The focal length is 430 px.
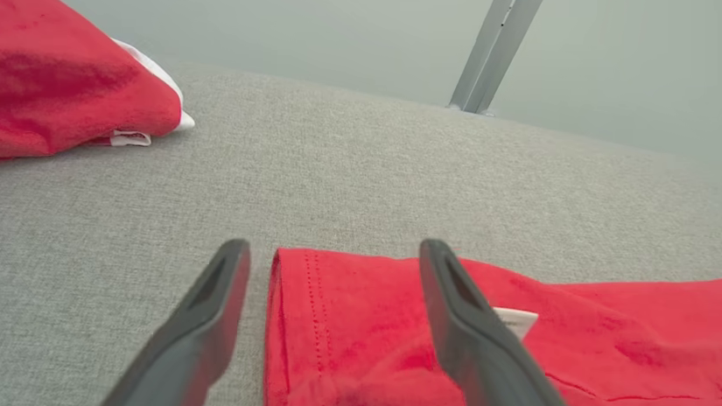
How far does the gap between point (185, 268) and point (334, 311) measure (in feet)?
0.246

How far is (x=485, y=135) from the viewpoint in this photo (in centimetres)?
40.2

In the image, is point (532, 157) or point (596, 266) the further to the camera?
point (532, 157)

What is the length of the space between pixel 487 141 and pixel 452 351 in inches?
12.88

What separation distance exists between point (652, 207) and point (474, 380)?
360 millimetres

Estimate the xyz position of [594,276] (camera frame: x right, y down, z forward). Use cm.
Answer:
(14.0, 4.5, 26.7)

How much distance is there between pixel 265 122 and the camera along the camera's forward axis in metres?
0.312

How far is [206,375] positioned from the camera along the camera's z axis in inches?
2.88

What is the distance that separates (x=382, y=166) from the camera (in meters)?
0.301

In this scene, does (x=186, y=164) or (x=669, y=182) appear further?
(x=669, y=182)

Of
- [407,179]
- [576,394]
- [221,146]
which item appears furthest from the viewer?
[407,179]

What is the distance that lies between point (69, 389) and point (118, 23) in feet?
2.092

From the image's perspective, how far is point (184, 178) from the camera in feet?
0.787

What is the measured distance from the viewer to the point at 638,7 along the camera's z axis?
71.8 centimetres

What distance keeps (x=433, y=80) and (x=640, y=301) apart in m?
0.571

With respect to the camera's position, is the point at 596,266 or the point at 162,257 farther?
the point at 596,266

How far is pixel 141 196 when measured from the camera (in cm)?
22.1

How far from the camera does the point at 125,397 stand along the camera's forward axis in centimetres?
6.0

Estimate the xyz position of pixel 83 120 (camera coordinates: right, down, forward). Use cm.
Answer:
(-15.1, -4.6, 22.1)

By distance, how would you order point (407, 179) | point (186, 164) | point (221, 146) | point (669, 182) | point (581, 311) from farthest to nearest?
1. point (669, 182)
2. point (407, 179)
3. point (221, 146)
4. point (186, 164)
5. point (581, 311)

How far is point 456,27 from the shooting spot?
701 millimetres

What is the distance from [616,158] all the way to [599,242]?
0.188 metres

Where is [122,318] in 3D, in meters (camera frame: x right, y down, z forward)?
(-0.100, 0.048, 0.167)
